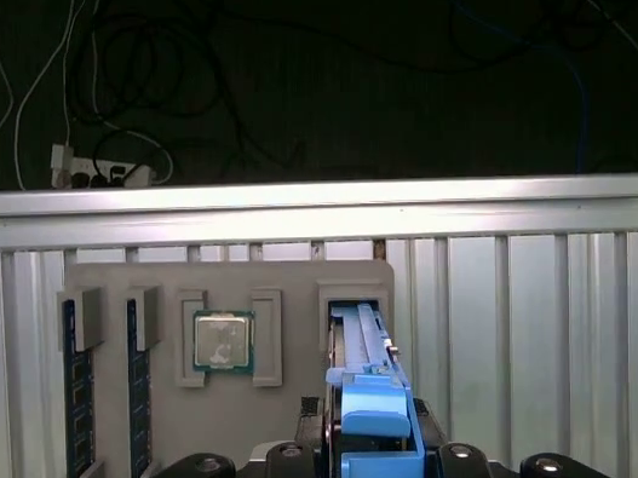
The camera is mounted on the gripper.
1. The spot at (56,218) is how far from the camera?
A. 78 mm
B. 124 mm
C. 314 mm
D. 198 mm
C
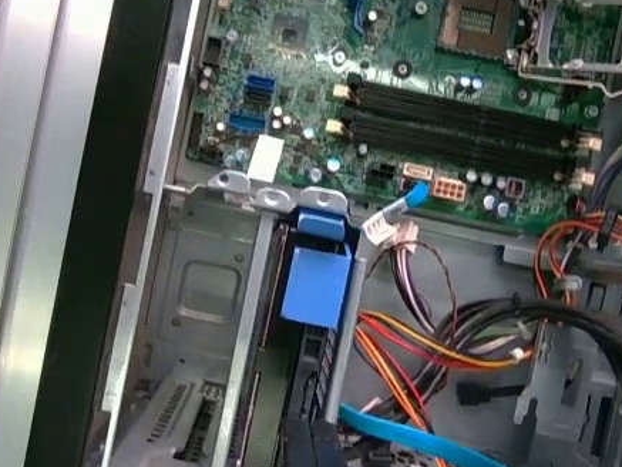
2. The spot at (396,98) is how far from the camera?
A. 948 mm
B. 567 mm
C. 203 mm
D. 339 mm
D
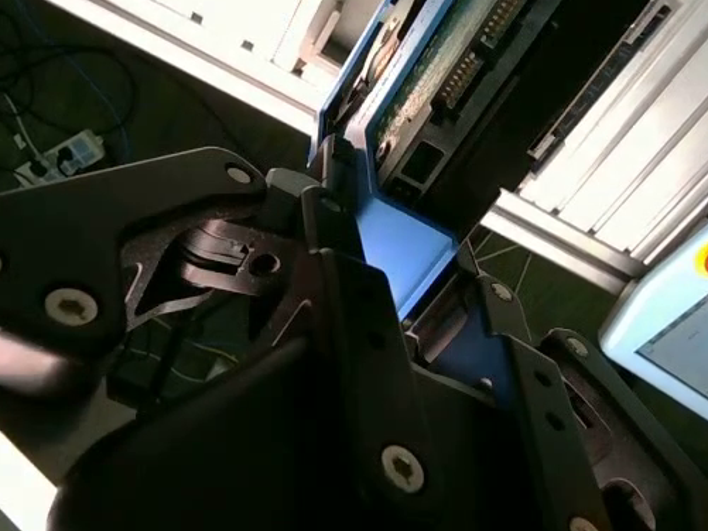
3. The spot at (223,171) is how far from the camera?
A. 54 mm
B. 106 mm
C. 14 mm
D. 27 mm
B
